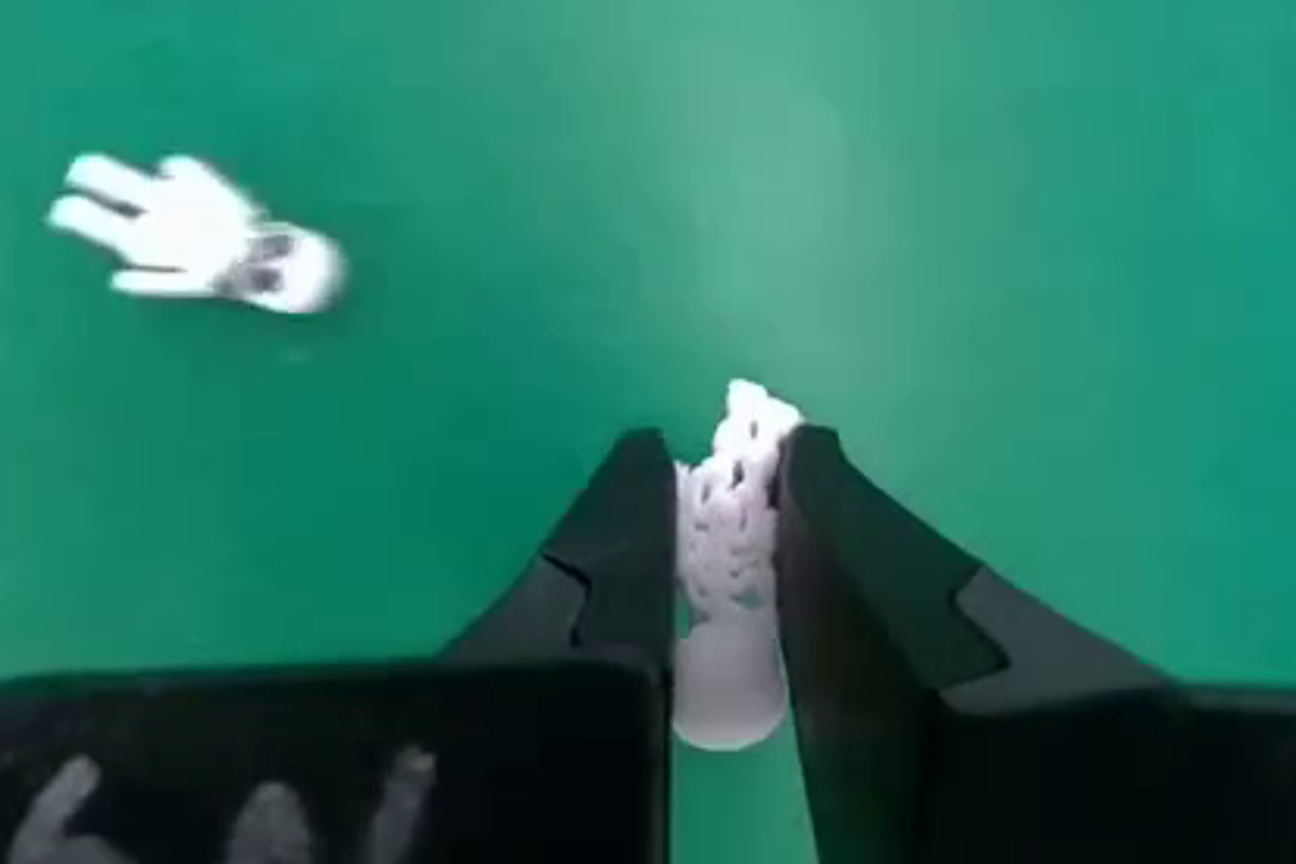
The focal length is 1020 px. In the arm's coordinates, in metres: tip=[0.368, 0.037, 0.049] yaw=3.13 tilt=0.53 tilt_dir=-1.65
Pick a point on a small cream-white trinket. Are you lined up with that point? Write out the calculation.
Small cream-white trinket: at (727, 580)
Where the gripper would land: (746, 475)
Error right in the picture ~ -0.003 m
Error up in the picture ~ -0.010 m
Picture right, in the arm's axes = (cos(yaw), sin(yaw)) = (cos(3.13), sin(3.13)) = (-1.000, 0.012)
Picture up, in the arm's axes = (-sin(yaw), cos(yaw)) = (-0.012, -1.000)
Move = error right * picture right + error up * picture up = -0.003 * (-1.000, 0.012) + (-0.010) * (-0.012, -1.000) = (0.003, 0.010) m
Target = tip + move = (0.368, 0.037) + (0.003, 0.010) = (0.371, 0.047) m
Distance to move = sqrt(0.003**2 + 0.010**2) = 0.010 m
Lined up (within 0.02 m)? 0.010 < 0.02, so yes
